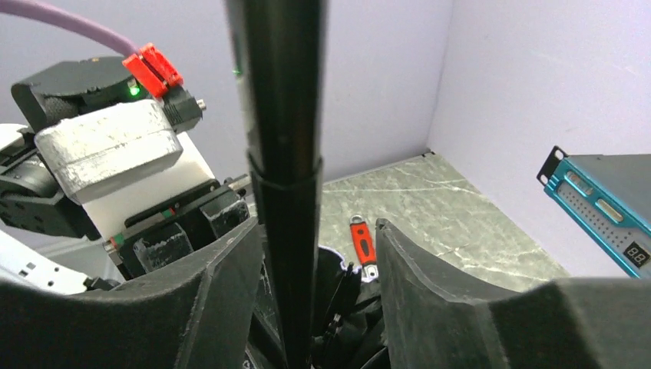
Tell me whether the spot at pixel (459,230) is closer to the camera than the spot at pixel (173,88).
No
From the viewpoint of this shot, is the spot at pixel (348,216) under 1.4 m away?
Yes
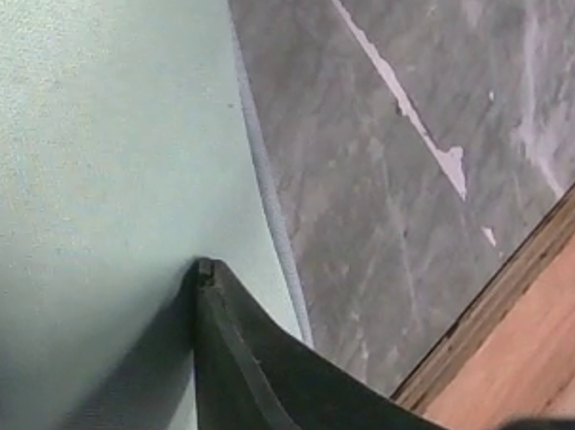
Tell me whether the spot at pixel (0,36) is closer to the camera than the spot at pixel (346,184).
Yes
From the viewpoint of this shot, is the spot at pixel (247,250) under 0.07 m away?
No
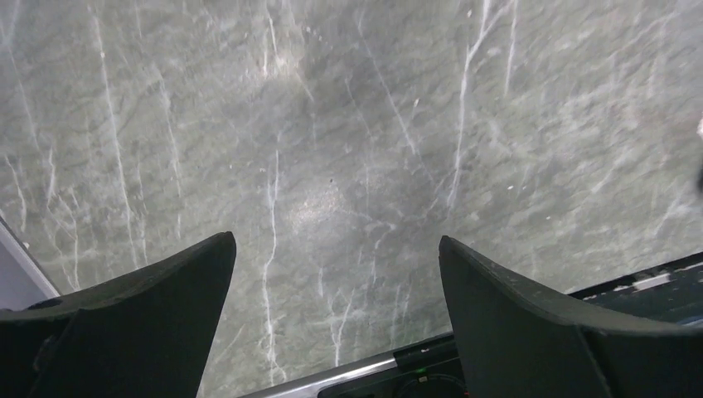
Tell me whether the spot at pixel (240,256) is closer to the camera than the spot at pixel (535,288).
No
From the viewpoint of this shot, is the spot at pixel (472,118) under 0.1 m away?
No
